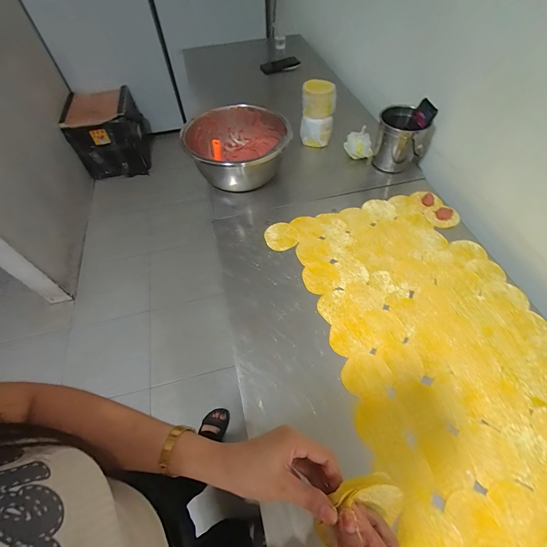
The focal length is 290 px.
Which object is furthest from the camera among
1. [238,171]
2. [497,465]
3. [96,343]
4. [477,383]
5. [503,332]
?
[96,343]

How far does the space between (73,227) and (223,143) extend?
1376 millimetres

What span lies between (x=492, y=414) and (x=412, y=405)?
0.127 meters

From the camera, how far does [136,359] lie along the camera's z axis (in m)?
1.445

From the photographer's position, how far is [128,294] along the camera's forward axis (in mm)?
1609

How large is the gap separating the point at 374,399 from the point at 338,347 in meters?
0.107

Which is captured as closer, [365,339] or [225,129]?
[365,339]

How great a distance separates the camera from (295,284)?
642 mm

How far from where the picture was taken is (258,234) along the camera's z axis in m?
0.720

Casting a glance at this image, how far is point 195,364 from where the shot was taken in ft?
4.565

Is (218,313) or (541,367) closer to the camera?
(541,367)

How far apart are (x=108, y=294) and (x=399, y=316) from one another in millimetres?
1538

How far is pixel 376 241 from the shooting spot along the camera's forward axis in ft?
2.296

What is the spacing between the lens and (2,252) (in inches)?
50.21

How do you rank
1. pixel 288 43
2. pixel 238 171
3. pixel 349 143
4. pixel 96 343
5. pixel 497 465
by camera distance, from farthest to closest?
pixel 96 343
pixel 288 43
pixel 349 143
pixel 238 171
pixel 497 465

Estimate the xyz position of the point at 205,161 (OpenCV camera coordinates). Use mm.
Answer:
(-168, -278, 728)

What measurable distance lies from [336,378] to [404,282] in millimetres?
263

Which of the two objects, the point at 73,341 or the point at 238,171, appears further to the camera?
the point at 73,341

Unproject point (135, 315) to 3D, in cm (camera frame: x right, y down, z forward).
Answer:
(-71.4, 21.8, 151.8)

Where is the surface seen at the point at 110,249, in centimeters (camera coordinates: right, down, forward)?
(-102.1, -15.0, 183.6)

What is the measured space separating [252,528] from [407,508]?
2.695ft

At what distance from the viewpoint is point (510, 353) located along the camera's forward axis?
53.6 centimetres

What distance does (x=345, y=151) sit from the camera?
2.878 ft
